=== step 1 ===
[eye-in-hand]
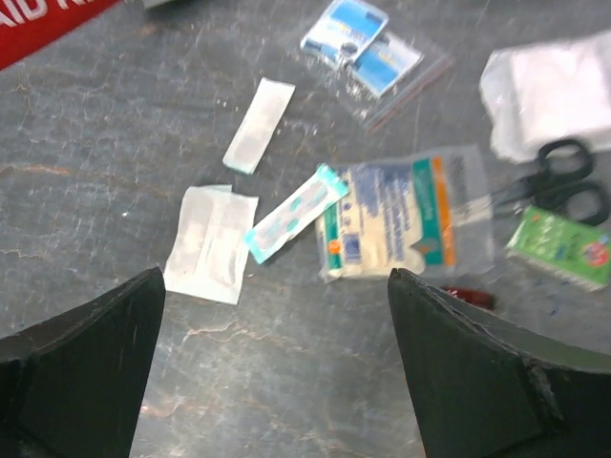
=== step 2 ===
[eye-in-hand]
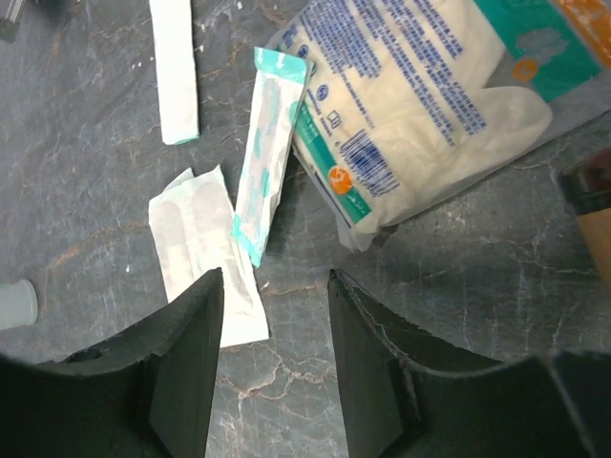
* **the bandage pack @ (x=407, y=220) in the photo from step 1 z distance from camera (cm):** 30.0
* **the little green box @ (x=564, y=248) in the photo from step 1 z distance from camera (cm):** 27.1
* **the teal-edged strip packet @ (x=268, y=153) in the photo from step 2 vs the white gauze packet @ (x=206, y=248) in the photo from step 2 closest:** teal-edged strip packet
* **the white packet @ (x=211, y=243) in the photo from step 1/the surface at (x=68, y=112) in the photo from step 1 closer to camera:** white packet @ (x=211, y=243) in the photo from step 1
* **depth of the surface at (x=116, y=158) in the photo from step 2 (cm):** 27.0
